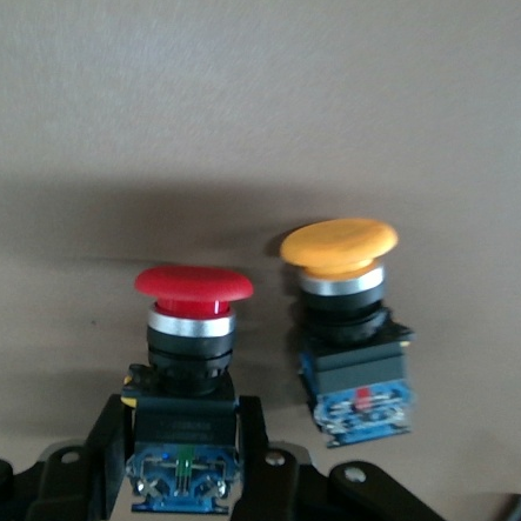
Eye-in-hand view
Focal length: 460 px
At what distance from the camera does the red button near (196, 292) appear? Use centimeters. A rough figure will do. About 14 centimetres
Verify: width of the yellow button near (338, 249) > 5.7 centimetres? No
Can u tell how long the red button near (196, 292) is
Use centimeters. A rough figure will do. About 4 centimetres
